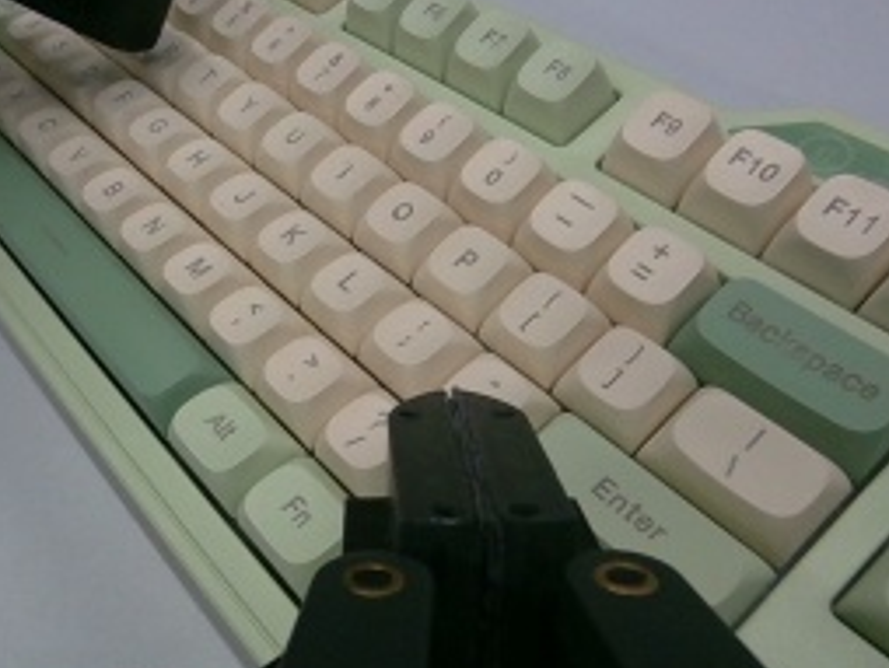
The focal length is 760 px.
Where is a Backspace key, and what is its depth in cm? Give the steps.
Location: (803, 375)
Opposite edges: (769, 419), (833, 327)
Size in the image = sqrt((833 - 769)**2 + (419 - 327)**2) = 112 px
True size ~ 1.8 cm
Distance = focal length * true size / size in the image = 760 * 1.8 / 112 = 12.2 cm
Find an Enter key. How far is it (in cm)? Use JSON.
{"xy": [631, 494], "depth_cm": 11.8}
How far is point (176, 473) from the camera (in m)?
0.14
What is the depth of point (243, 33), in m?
0.20
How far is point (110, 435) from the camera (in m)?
0.15
